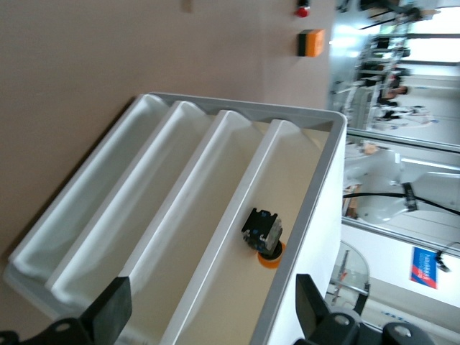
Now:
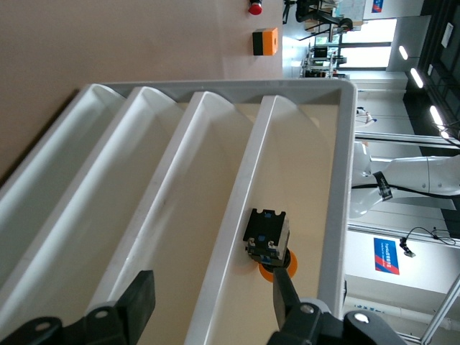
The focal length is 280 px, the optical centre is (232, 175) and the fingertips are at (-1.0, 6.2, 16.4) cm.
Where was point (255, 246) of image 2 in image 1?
[250, 237]
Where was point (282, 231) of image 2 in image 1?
[272, 228]
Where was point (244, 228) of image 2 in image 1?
[243, 222]
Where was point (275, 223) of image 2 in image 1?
[267, 222]
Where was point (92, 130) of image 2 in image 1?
[142, 130]
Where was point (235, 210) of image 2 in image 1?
[234, 209]
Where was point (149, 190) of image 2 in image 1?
[176, 185]
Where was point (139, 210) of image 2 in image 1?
[167, 200]
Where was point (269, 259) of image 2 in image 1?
[261, 249]
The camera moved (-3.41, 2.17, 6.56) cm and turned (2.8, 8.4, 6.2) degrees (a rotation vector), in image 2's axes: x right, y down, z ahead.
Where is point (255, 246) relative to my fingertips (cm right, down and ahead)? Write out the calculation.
Same point in image 1: (250, 237)
Lens distortion: small
Without the rotation = (250, 237) rotated by (-2.8, -8.4, -6.2) degrees = (216, 251)
Shift in x = 216 - 255 = -39 px
Pixels from centre = 216 - 232 = -16 px
Depth = (focal length × move right - pixels from centre × move ahead) / shift = (280 × (-3.41) - (-16) × 6.56) / (-39) = (-954.8 - (-104.96)) / (-39) = -849.84 / (-39) = 21.8 cm
Right of the camera = (x - centre x) × depth / focal length = (255 - 232) × 21.8 / 280 = 1.8 cm
Down from the camera = (y - centre y) × depth / focal length = (246 - 175) × 21.8 / 280 = 5.5 cm
From the fingertips = (right, down, depth) - fingertips = (1.8, 5.5, 21.8) - (-1.0, 6.2, 16.4) = (2.8, -0.7, 5.4) cm
Between the fingers? no
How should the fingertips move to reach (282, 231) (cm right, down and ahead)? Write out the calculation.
Same point in image 1: (272, 228)
Lens distortion: small
Without the rotation = (272, 228) rotated by (-2.8, -8.4, -6.2) degrees = (237, 239)
Shift in x = 237 - 282 = -45 px
Pixels from centre = 237 - 232 = 5 px
Depth = (focal length × move right - pixels from centre × move ahead) / shift = (280 × (-3.41) - 5 × 6.56) / (-45) = (-954.8 - 32.8) / (-45) = -987.6 / (-45) = 21.9 cm
Right of the camera = (x - centre x) × depth / focal length = (282 - 232) × 21.9 / 280 = 3.9 cm
Down from the camera = (y - centre y) × depth / focal length = (231 - 175) × 21.9 / 280 = 4.4 cm
From the fingertips = (right, down, depth) - fingertips = (3.9, 4.4, 21.9) - (-1.0, 6.2, 16.4) = (4.9, -1.8, 5.5) cm
Between the fingers? no
